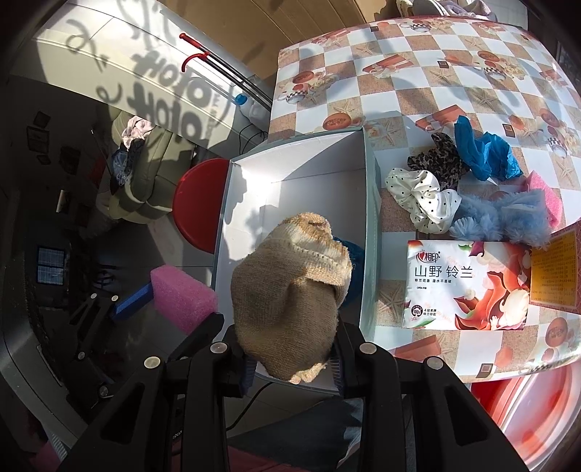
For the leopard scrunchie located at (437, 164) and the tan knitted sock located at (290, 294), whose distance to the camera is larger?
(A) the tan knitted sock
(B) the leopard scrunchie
B
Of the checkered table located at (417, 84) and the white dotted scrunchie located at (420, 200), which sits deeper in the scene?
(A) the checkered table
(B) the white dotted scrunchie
A
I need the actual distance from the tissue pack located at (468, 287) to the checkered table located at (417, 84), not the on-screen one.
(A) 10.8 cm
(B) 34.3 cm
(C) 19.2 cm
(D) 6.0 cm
B
